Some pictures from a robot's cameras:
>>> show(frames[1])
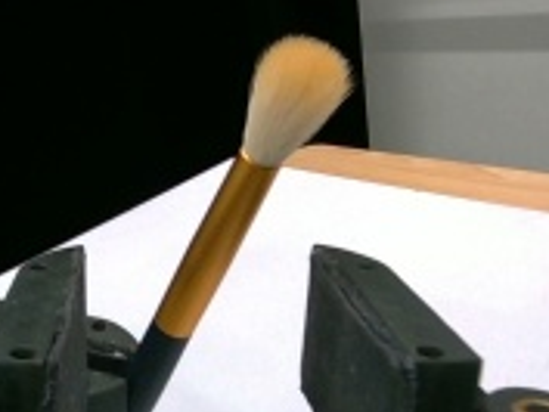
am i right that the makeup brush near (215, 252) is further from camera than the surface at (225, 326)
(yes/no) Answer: no
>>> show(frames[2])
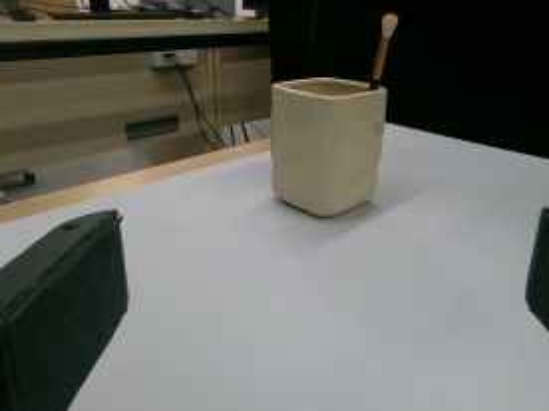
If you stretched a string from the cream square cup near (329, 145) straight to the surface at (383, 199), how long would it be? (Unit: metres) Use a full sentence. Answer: The cream square cup near (329, 145) and the surface at (383, 199) are 0.105 meters apart.
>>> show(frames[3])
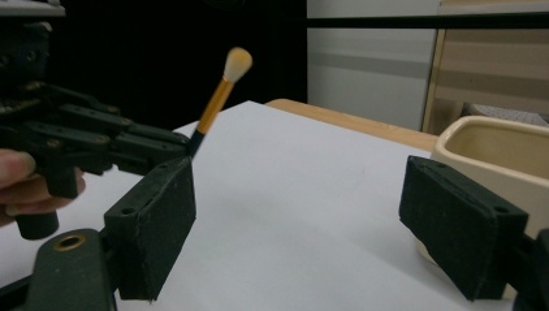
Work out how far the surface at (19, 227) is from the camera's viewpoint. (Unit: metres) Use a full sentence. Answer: The surface at (19, 227) appears at a camera distance of 0.209 meters.
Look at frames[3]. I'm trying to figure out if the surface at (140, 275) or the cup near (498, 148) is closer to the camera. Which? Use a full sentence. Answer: Comparing the surface at (140, 275) with the cup near (498, 148), the nearer to the camera is the surface at (140, 275).
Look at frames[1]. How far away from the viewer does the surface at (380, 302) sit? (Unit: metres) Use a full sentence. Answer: Seen from the camera, the surface at (380, 302) lies at a depth of 0.087 meters.
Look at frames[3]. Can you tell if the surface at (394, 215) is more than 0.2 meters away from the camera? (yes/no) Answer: yes
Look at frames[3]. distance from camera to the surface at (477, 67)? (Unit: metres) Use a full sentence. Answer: Seen from the camera, the surface at (477, 67) lies at a depth of 1.167 meters.
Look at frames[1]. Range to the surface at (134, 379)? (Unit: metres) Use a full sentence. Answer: Along the camera's viewing axis, the surface at (134, 379) is 0.121 meters out.
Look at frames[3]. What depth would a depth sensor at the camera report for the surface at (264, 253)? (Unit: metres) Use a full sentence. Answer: The range from the camera to the surface at (264, 253) is 0.269 meters.
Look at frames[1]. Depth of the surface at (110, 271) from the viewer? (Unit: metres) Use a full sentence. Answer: The distance between the camera and the surface at (110, 271) comes out to 0.482 meters.
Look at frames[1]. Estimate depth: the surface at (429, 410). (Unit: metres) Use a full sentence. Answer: Seen from the camera, the surface at (429, 410) lies at a depth of 0.075 meters.
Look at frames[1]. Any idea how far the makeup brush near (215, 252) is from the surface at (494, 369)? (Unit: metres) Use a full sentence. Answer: The estimated distance from the surface at (494, 369) to the makeup brush near (215, 252) is 0.253 meters.
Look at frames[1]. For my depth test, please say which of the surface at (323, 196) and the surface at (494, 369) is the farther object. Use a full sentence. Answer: Measured from the camera, the farther of the surface at (323, 196) and the surface at (494, 369) is the surface at (323, 196).
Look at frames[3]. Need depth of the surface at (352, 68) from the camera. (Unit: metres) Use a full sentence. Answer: In camera coordinates, the surface at (352, 68) has a depth of 1.560 meters.
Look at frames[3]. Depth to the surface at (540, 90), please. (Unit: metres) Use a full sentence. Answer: The scene depth at the surface at (540, 90) is 1.060 meters.
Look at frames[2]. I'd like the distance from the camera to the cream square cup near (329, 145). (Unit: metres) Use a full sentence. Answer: In camera coordinates, the cream square cup near (329, 145) has a depth of 0.346 meters.
